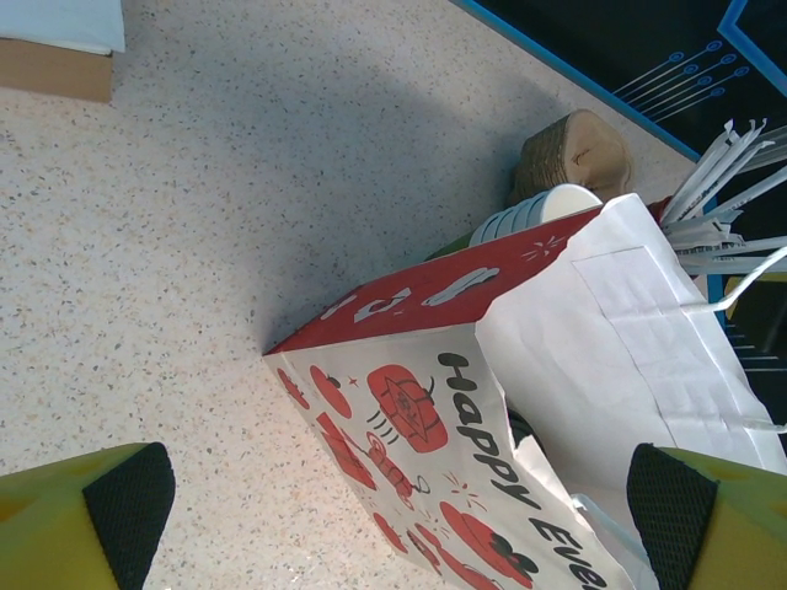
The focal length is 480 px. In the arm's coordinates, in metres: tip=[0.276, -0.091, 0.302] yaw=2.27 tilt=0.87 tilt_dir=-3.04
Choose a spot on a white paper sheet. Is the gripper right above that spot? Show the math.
White paper sheet: at (83, 25)
Where the gripper would land: (169, 415)
Offset right in the image: about -0.081 m
Offset up in the image: about 0.234 m
Image right, in the arm's axes = (cos(yaw), sin(yaw)) = (cos(2.27), sin(2.27)) = (-0.644, 0.765)
Image up, in the arm's axes = (-sin(yaw), cos(yaw)) = (-0.765, -0.644)
Move = offset right * image right + offset up * image up = -0.081 * (-0.644, 0.765) + 0.234 * (-0.765, -0.644) = (-0.127, -0.213) m
Goal = tip + move = (0.276, -0.091) + (-0.127, -0.213) = (0.149, -0.304) m
Distance to move = sqrt((-0.127)^2 + (-0.213)^2) = 0.248 m
Lined up (within 0.02 m)? 0.248 >= 0.02, so no
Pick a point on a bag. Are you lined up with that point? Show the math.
Bag: at (569, 322)
Where the gripper would land: (169, 415)
Offset right in the image: about 0.184 m
Offset up in the image: about 0.058 m
Image right, in the arm's axes = (cos(yaw), sin(yaw)) = (cos(2.27), sin(2.27)) = (-0.644, 0.765)
Image up, in the arm's axes = (-sin(yaw), cos(yaw)) = (-0.765, -0.644)
Move = offset right * image right + offset up * image up = 0.184 * (-0.644, 0.765) + 0.058 * (-0.765, -0.644) = (-0.163, 0.103) m
Goal = tip + move = (0.276, -0.091) + (-0.163, 0.103) = (0.113, 0.012) m
Distance to move = sqrt((-0.163)^2 + 0.103^2) = 0.193 m
Lined up (within 0.02 m)? 0.193 >= 0.02, so no
